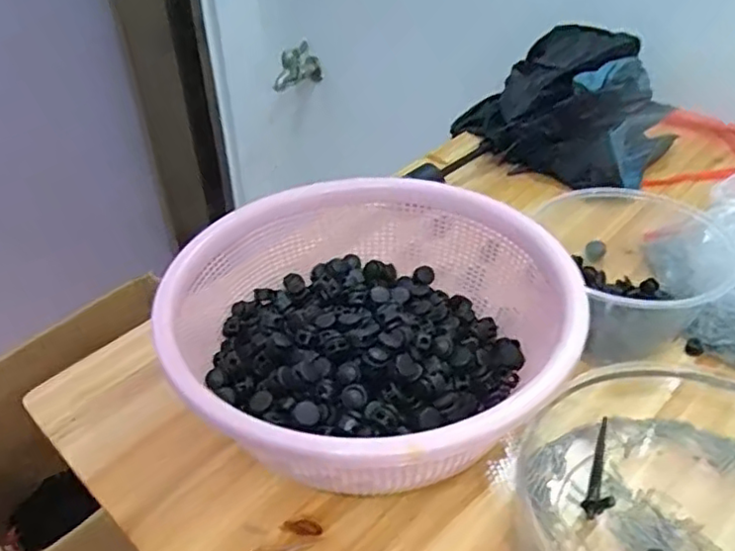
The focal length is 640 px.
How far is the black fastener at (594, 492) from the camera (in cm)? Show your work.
Endpoints: (607, 418), (584, 514)
Real size ≈ 6.4 cm
Size in the image = √((607 − 584)² + (514 − 418)²) = 99 px
Depth = focal length × real size ÷ size in the image = 640 × 6.4 ÷ 99 = 41.4 cm
